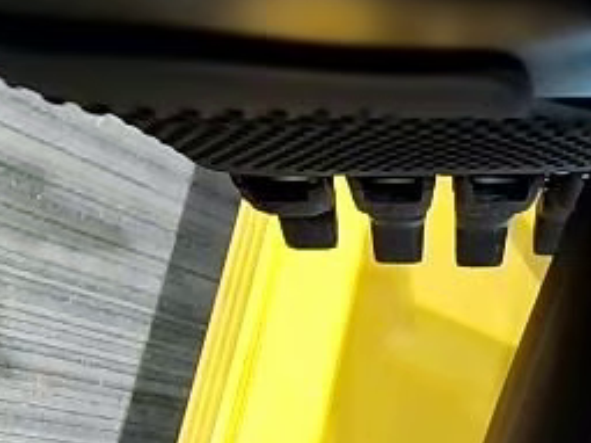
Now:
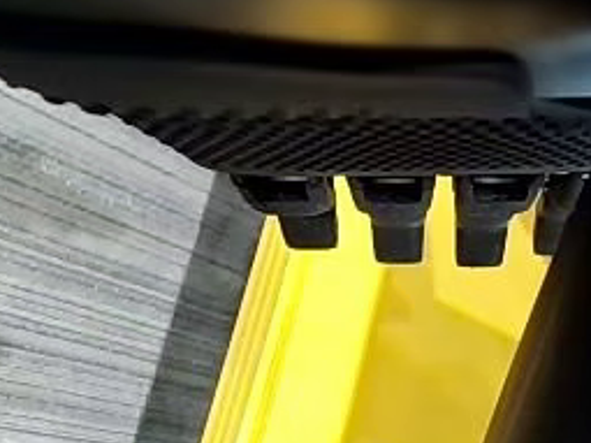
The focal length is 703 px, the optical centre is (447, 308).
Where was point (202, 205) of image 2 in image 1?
[178, 215]
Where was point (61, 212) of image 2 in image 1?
[32, 226]
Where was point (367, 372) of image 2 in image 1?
[345, 378]
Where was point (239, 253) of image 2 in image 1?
[217, 262]
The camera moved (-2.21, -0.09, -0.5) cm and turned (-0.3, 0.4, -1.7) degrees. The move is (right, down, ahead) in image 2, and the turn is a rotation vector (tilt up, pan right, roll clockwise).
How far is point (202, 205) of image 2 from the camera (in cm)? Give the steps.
Match in image 1: (178, 215)
Lens distortion: small
Without the rotation = (178, 215) rotated by (0.3, -0.4, 1.7) degrees = (175, 203)
Shift in x = 175 - 202 = -27 px
Pixels from centre = 175 - 447 = -272 px
Depth = (focal length × move right - pixels from centre × move ahead) / shift = (703 × (-2.21) - (-272) × (-0.5)) / (-27) = (-1553.63 - 136) / (-27) = -1689.63 / (-27) = 62.6 cm
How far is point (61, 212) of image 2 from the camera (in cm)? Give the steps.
Match in image 1: (32, 226)
Lens distortion: small
Without the rotation = (32, 226) rotated by (0.3, -0.4, 1.7) degrees = (28, 210)
Shift in x = 28 - 61 = -33 px
Pixels from centre = 28 - 447 = -419 px
Depth = (focal length × move right - pixels from centre × move ahead) / shift = (703 × (-2.21) - (-419) × (-0.5)) / (-33) = (-1553.63 - 209.5) / (-33) = -1763.13 / (-33) = 53.4 cm
